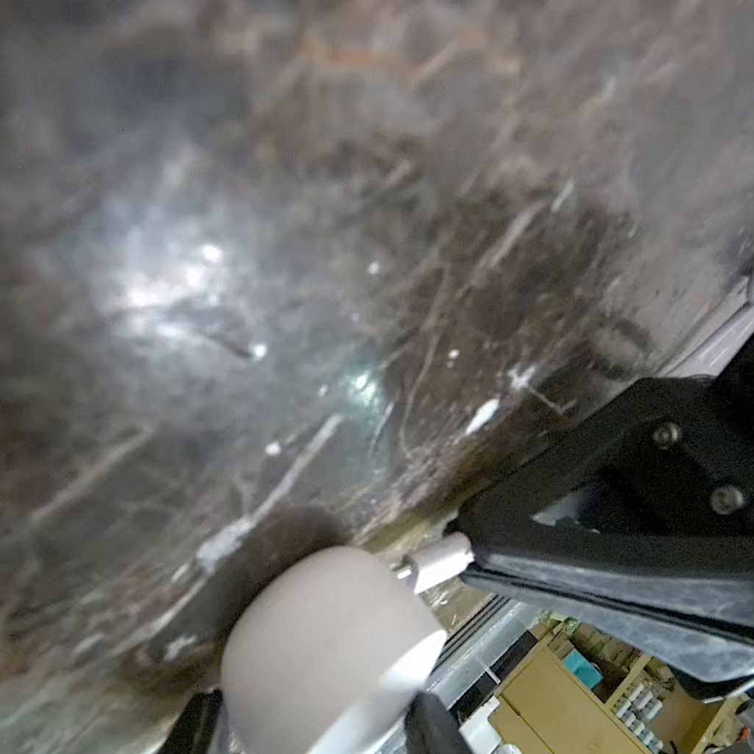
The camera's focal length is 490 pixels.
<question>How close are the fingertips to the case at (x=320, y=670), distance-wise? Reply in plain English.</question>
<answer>25 millimetres from the fingertips.</answer>
